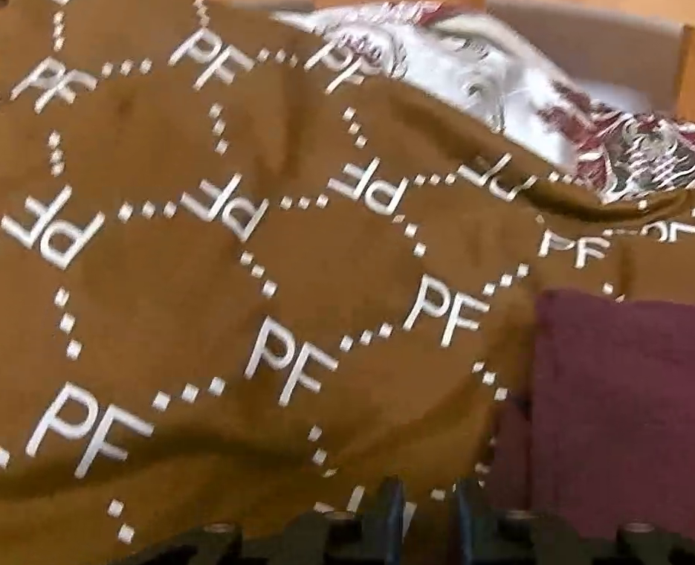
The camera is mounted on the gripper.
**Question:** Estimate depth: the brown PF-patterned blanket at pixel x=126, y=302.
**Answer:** Close to 17.1 centimetres.

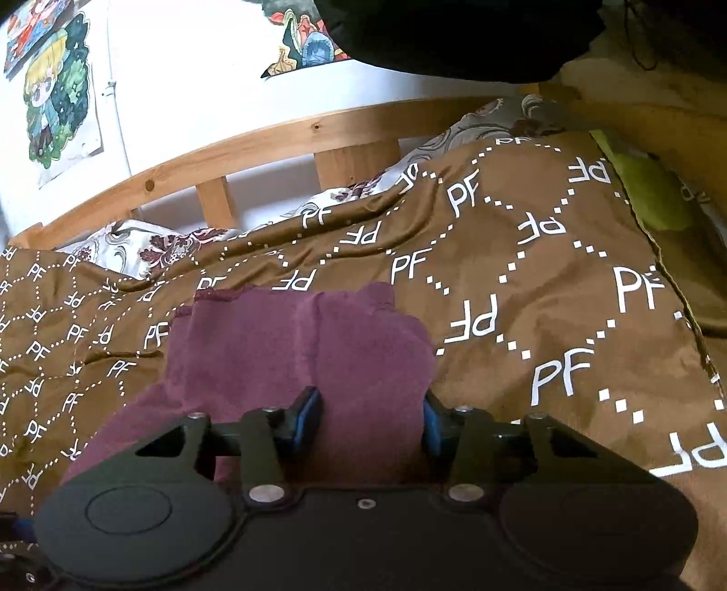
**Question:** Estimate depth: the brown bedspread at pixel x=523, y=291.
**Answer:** Close to 17.2 centimetres.

